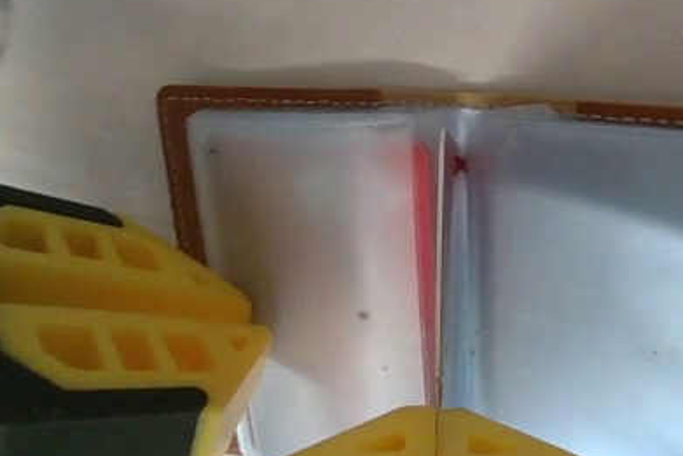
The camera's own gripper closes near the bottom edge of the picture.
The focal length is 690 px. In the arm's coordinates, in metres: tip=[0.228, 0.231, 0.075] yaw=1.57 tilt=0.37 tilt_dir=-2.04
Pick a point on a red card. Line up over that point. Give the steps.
Red card: pixel (427, 233)
Spot straight below the gripper: (522, 293)
Error right in the image ≈ -0.021 m
Error up in the image ≈ 0.010 m
Image right, in the arm's axes = (cos(yaw), sin(yaw)) = (cos(1.57), sin(1.57)) = (0.001, 1.000)
Image up, in the arm's axes = (-sin(yaw), cos(yaw)) = (-1.000, 0.001)
Move = error right · image right + error up · image up = -0.021 · (0.001, 1.000) + 0.010 · (-1.000, 0.001) = (-0.010, -0.021) m
Target = tip + move = (0.228, 0.231) + (-0.010, -0.021) = (0.218, 0.210) m
Length of the move = √((-0.010)² + (-0.021)²) = 0.023 m
Lined up before moving (within 0.02 m)? 0.023 ≥ 0.02, so no
